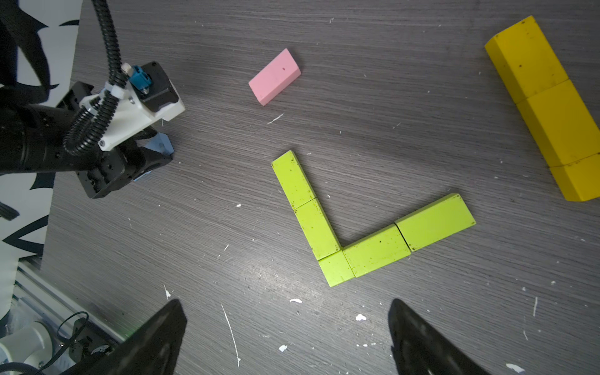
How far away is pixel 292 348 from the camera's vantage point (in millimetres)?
262

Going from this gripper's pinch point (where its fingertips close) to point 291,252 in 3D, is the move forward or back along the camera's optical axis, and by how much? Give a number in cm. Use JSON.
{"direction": "forward", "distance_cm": 16.8}

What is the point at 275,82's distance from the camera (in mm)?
252

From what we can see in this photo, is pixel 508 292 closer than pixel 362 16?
Yes

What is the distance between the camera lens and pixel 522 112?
0.624 feet

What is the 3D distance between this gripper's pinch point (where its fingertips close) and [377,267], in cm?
15.4

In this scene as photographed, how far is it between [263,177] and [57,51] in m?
0.51

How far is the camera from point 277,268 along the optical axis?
0.883 feet

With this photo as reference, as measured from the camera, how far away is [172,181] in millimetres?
324

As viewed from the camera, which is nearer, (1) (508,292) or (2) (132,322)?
(1) (508,292)

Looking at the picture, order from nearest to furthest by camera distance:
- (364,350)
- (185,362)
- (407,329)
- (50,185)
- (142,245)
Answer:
(407,329), (364,350), (185,362), (142,245), (50,185)

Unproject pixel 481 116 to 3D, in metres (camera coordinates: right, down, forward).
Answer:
(0.184, -0.065, 0.202)

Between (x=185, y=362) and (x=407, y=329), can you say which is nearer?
(x=407, y=329)

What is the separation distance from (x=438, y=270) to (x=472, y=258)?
0.03m

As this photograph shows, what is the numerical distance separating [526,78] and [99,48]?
0.61 meters

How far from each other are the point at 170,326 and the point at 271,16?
12.74 inches

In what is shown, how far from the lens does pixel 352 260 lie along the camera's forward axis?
22.5cm

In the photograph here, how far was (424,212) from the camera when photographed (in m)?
0.20

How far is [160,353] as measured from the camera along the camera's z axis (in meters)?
0.08

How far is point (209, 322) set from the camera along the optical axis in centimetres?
30.1

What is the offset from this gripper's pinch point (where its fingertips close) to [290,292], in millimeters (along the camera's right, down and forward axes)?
(-1, 71, 168)

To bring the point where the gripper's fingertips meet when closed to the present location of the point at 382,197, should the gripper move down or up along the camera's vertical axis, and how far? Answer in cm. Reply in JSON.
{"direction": "up", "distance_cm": 4.2}

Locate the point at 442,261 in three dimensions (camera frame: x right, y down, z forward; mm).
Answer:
(153, 68, 212)

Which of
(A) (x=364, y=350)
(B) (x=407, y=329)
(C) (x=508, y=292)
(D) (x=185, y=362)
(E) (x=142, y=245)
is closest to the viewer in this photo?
(B) (x=407, y=329)

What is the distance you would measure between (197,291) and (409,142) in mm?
332

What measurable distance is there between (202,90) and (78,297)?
43.6cm

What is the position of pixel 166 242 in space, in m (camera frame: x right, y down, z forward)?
(-0.195, 0.078, 0.329)
